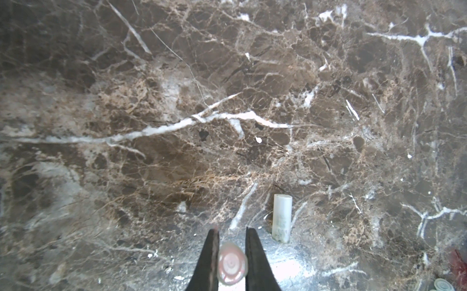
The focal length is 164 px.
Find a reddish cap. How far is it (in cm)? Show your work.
Position in the image: (231, 264)
Edges: (218, 264), (247, 264)
Apparent span = 247 - 218 = 29 px
True span ≈ 1.2 cm
Distance from the camera = focal length × true span / apparent span = 164 × 1.2 / 29 = 6.8 cm
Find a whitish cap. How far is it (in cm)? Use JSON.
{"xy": [281, 218], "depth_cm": 14.1}
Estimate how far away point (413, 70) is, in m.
0.214
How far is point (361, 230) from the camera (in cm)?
17.7
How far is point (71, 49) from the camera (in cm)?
11.2
